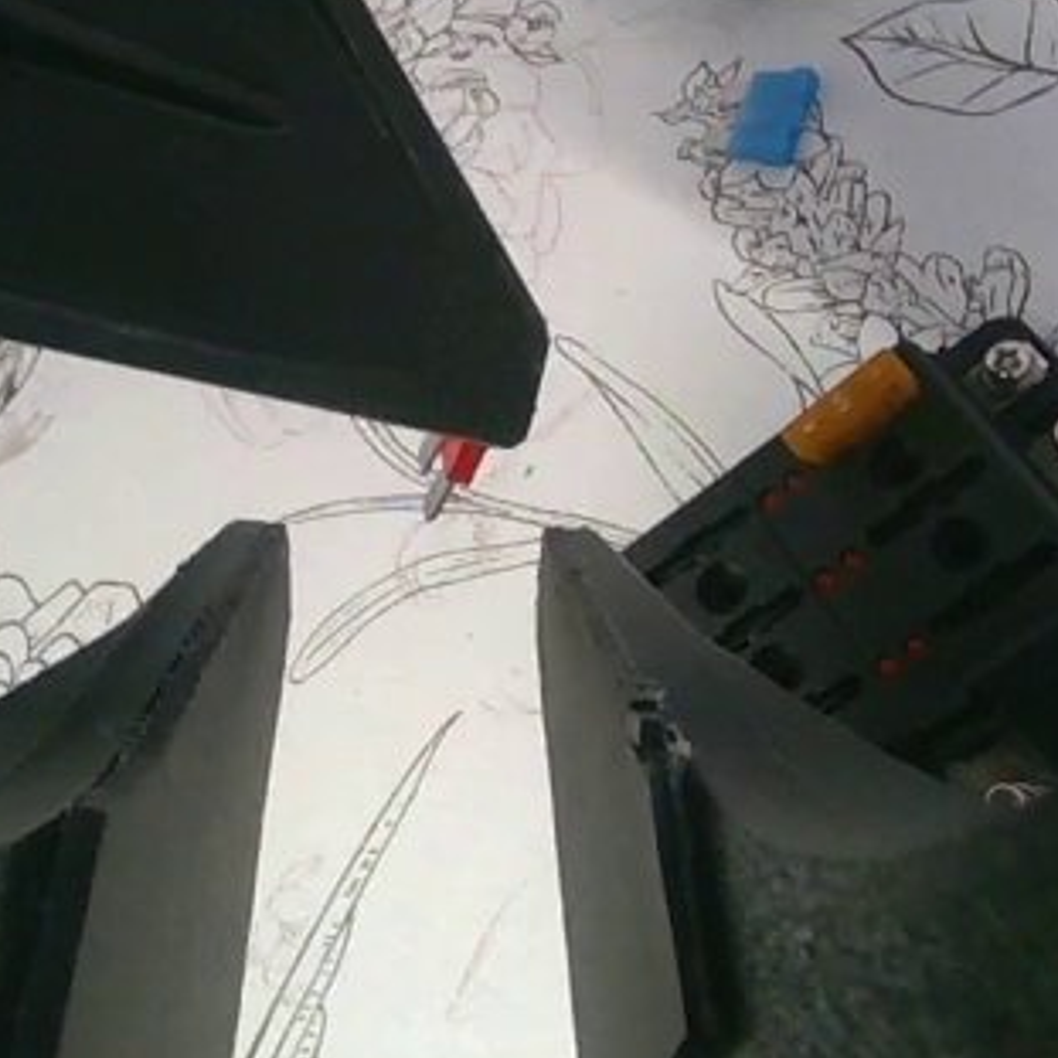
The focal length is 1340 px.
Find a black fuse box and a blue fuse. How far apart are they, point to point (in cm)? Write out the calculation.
Black fuse box: at (988, 583), depth ≈ 17.4 cm
Blue fuse: at (777, 107), depth ≈ 24.4 cm
Gap across the image ≈ 7.8 cm
Depth gap = 24.4 − 17.4 = 7.0 cm
Straight-line distance = √(gap across the image² + depth gap²) = √(7.8² + 7.0²) = 10.5 cm
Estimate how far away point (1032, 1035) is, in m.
0.04
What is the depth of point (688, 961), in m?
0.08
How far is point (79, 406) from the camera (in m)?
0.33
